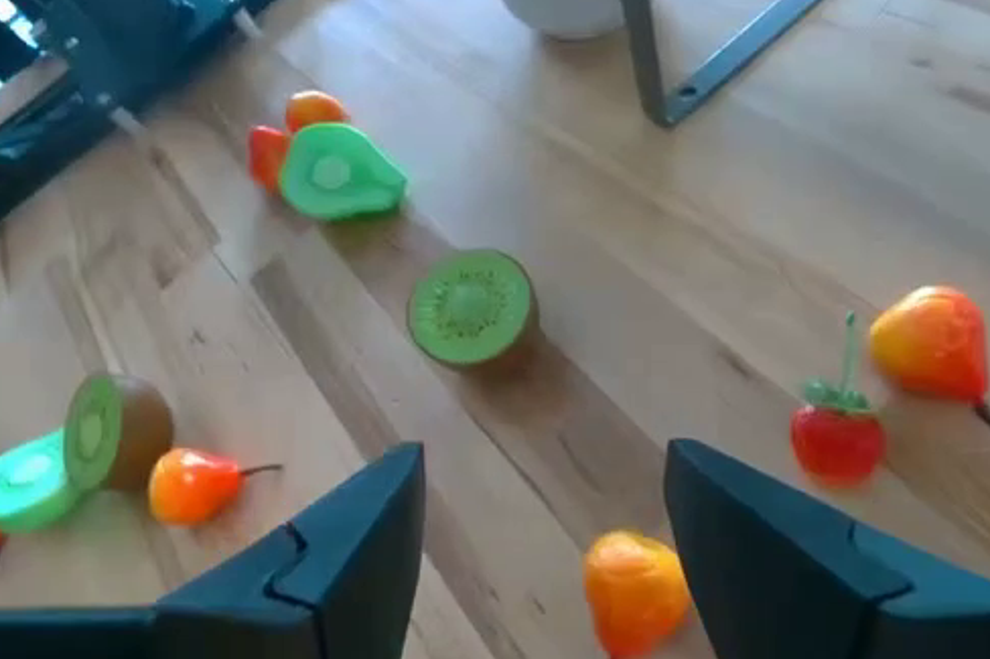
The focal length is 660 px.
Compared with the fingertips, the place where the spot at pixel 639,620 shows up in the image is lower.
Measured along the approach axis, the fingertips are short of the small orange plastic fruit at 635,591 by 5.4 cm.
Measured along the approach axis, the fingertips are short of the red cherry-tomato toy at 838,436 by 7.7 cm.
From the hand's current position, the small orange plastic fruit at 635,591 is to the right.
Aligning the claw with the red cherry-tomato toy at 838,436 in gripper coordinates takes 9.2 cm right and 3.7 cm down.
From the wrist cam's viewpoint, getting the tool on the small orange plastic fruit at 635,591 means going down.
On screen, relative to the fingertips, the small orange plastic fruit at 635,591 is lower.
